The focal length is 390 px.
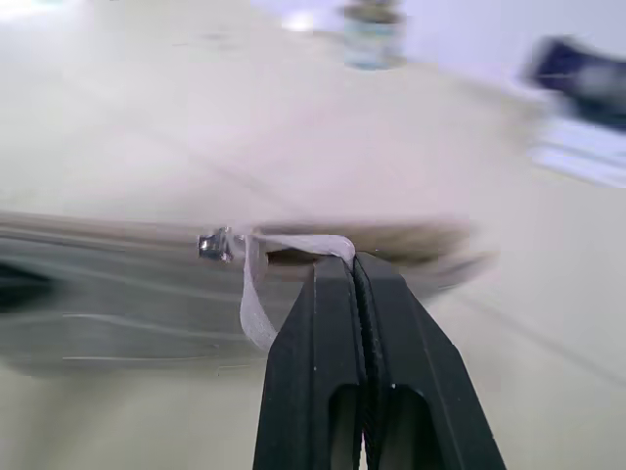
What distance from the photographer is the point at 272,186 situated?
0.352 metres

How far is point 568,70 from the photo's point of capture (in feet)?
1.273

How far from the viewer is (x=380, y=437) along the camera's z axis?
6.2 cm

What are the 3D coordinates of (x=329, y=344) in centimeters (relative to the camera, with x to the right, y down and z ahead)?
(0.3, 1.8, 6.2)

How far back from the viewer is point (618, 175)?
385 mm

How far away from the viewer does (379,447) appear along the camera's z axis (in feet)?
0.206

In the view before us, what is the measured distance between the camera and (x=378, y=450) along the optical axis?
63 millimetres

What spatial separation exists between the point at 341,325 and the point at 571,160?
17.10 inches

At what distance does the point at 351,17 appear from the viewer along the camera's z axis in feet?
1.676

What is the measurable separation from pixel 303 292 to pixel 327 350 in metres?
0.017

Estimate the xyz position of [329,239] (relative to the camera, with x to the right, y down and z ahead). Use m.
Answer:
(0.006, 0.001, 0.106)

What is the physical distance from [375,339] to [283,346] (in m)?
0.015

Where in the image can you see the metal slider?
(210, 245)

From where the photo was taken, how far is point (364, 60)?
1.759 ft
